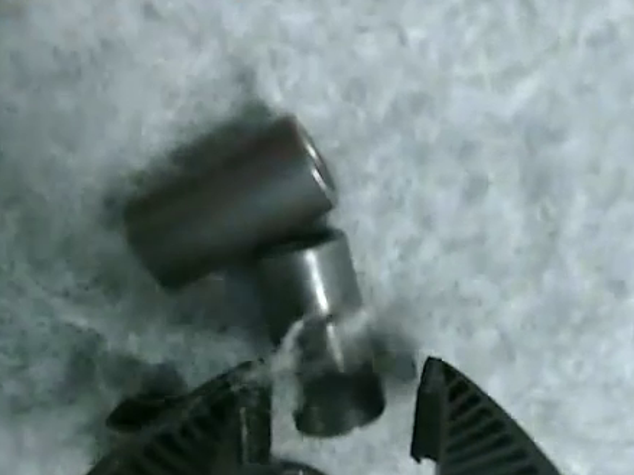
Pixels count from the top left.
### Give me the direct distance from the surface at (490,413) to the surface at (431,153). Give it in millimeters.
47

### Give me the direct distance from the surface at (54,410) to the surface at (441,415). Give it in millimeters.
80

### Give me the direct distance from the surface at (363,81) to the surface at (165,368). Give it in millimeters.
68

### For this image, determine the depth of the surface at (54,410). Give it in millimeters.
134

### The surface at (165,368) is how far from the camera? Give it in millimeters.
131

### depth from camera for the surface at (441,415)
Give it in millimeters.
105

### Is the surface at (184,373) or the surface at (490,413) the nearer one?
surface at (490,413)

